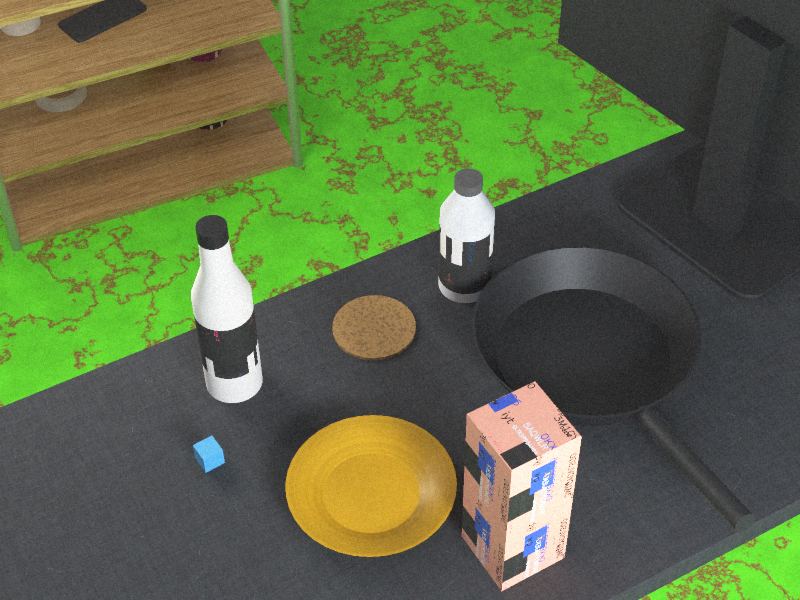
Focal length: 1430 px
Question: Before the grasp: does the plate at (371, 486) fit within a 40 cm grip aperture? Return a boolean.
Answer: True

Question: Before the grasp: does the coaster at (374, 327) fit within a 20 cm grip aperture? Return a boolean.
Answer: True

